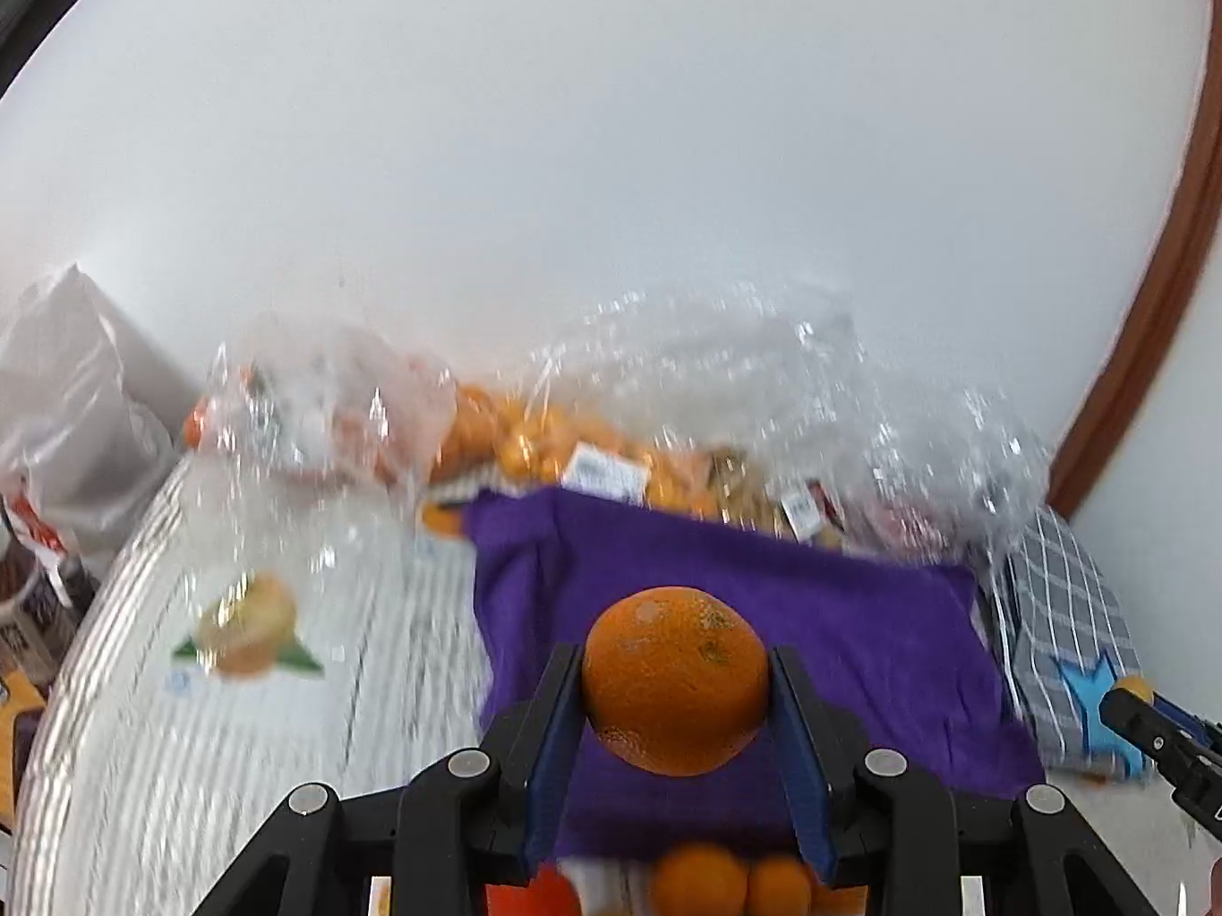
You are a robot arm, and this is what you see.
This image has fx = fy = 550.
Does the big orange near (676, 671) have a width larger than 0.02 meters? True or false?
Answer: True.
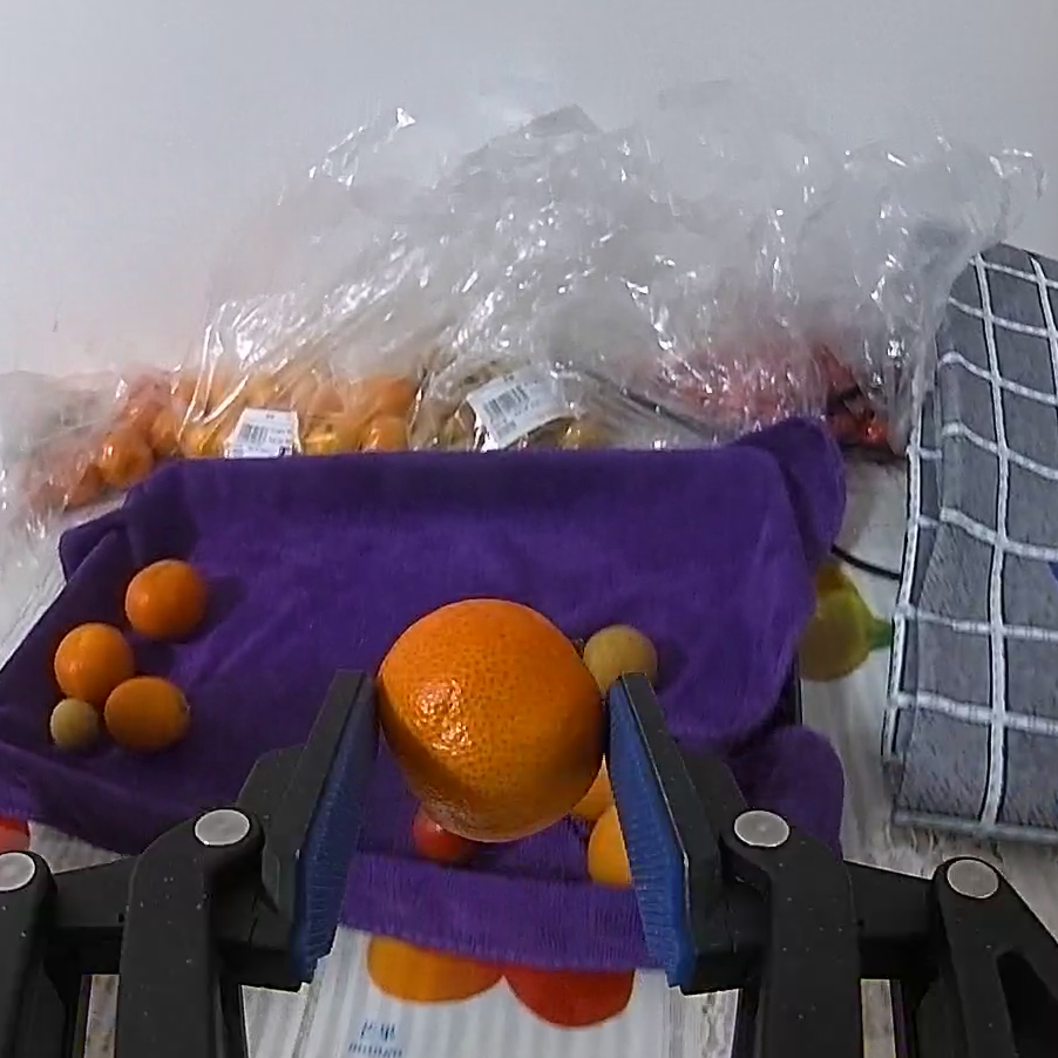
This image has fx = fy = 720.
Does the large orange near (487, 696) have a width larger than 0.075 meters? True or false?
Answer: False.
